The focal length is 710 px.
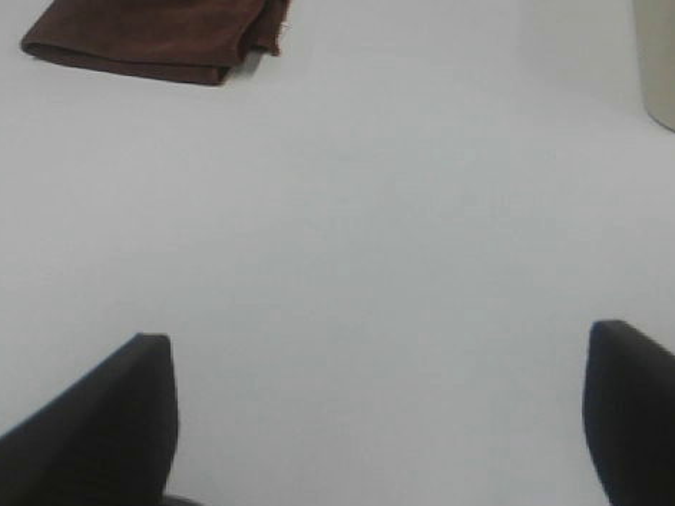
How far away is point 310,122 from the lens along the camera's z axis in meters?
0.48

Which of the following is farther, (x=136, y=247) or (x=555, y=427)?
(x=136, y=247)

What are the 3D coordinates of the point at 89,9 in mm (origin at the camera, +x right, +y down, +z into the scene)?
(-187, -184, 541)

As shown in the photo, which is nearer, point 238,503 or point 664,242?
point 238,503

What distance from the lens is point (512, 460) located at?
34.8cm

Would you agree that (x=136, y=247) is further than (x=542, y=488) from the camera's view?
Yes

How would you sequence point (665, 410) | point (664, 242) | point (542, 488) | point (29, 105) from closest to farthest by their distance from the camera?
point (665, 410), point (542, 488), point (664, 242), point (29, 105)

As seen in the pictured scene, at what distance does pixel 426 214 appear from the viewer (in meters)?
0.43

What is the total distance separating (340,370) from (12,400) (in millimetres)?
166

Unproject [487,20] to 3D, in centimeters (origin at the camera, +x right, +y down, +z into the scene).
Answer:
(11.4, -17.6, 52.8)

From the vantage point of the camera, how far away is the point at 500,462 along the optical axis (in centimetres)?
34.8

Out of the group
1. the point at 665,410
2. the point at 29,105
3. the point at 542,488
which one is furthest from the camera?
the point at 29,105

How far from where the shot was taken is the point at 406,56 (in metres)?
0.51

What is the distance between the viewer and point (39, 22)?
0.53m

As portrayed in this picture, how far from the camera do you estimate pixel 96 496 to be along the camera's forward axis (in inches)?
3.70

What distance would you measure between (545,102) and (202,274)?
0.25 metres

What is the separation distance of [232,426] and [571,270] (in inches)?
7.96

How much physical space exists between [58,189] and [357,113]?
196 mm

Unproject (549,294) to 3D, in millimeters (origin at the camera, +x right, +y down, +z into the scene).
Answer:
(118, 23, 396)

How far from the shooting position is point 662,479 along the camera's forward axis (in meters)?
0.10

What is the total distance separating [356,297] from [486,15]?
26.4 centimetres

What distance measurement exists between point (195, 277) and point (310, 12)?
24.3 centimetres

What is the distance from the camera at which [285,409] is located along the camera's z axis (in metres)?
0.37
